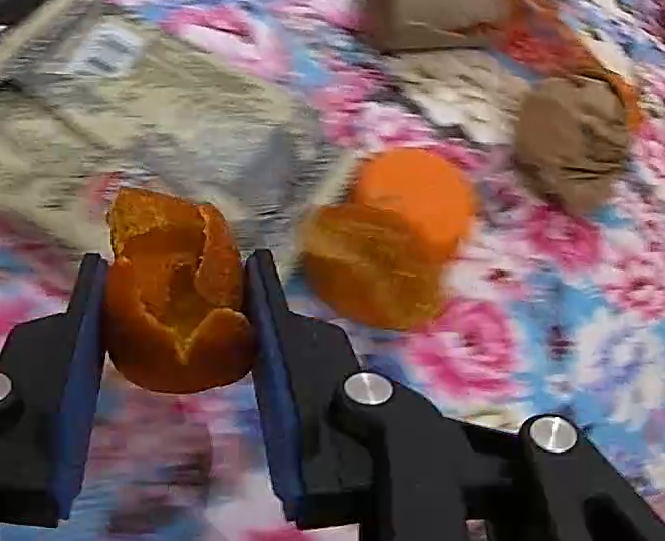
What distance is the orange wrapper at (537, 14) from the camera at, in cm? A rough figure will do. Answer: 23 cm
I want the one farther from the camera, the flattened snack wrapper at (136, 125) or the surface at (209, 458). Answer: the flattened snack wrapper at (136, 125)
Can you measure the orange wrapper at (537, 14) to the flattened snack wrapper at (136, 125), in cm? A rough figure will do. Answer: 17 cm
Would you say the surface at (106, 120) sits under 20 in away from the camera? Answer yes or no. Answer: yes
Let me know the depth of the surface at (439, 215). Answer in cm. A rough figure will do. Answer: 19 cm
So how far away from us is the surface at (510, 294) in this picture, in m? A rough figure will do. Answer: 0.19 m
